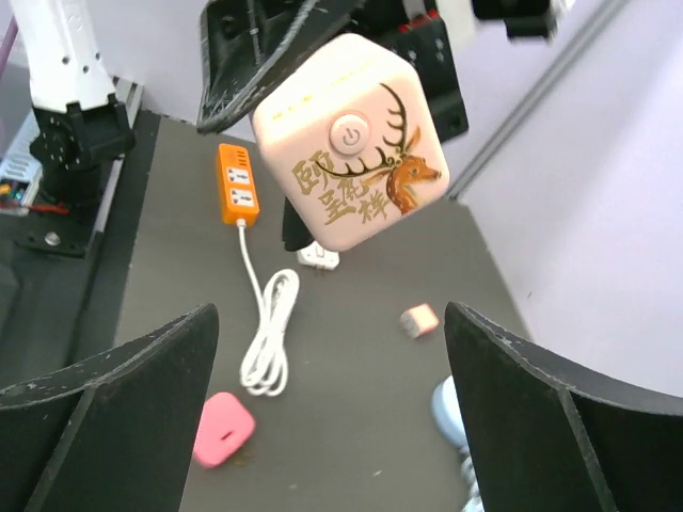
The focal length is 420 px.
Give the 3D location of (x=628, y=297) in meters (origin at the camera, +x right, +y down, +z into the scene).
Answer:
(0.456, 0.060, 0.658)

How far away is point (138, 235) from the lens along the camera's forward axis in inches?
21.58

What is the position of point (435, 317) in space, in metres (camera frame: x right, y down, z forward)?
(0.161, 0.098, 0.712)

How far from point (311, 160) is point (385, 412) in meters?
0.476

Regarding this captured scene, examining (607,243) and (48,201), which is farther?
(607,243)

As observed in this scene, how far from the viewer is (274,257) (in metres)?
0.633

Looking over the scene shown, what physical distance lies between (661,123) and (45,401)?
2.767 feet

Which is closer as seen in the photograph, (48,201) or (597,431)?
(597,431)

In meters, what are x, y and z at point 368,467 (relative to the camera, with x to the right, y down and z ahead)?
(0.032, 0.245, 0.489)

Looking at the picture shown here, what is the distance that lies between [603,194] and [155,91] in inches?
32.36

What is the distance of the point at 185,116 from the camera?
2.633ft

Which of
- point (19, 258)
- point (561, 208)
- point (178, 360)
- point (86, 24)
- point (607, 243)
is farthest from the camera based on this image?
point (561, 208)

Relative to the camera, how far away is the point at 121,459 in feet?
0.271

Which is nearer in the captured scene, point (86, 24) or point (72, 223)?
point (86, 24)

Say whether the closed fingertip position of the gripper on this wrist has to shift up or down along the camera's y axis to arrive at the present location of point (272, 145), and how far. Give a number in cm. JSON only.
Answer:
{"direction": "up", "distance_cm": 5.6}

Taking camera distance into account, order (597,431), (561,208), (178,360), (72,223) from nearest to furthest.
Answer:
1. (597,431)
2. (178,360)
3. (72,223)
4. (561,208)

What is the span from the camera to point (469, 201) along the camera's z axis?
3.385 feet

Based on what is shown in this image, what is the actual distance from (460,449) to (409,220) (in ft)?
1.491

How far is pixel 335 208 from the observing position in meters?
0.150

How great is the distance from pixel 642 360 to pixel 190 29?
88.8 cm

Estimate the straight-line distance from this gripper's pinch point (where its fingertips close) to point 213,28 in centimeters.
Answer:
13.6

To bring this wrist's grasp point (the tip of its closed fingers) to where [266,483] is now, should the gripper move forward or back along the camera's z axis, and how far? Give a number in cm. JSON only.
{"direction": "forward", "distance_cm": 27.9}

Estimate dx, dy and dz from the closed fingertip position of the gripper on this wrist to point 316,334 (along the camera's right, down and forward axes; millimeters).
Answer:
(-31, 83, 428)

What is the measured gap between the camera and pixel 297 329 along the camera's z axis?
1.864ft

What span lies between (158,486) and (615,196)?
2.643 ft

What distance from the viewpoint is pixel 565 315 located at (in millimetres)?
751

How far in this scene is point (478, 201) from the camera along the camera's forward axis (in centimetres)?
100.1
